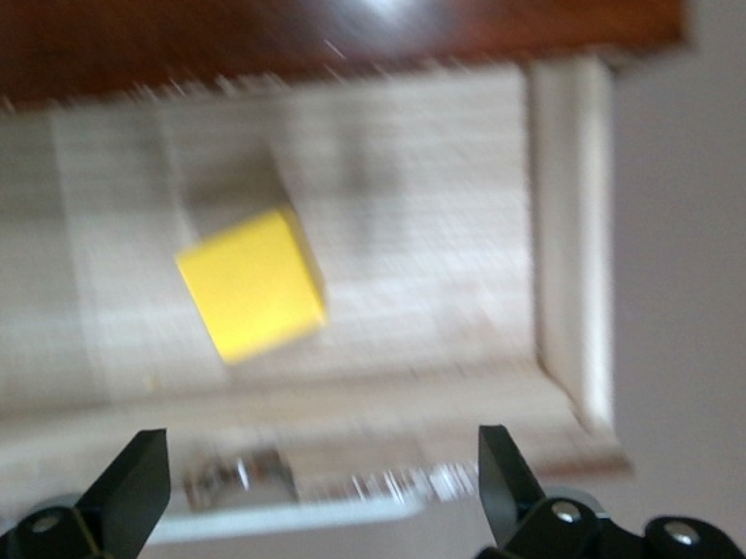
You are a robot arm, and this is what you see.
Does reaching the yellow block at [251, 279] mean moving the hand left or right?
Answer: left
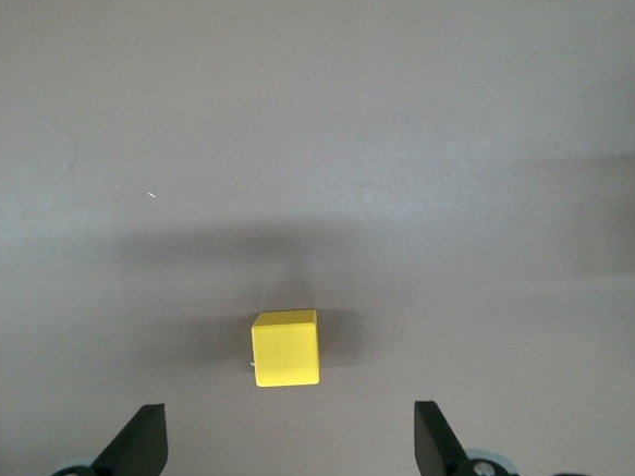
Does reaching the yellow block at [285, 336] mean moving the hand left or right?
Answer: left
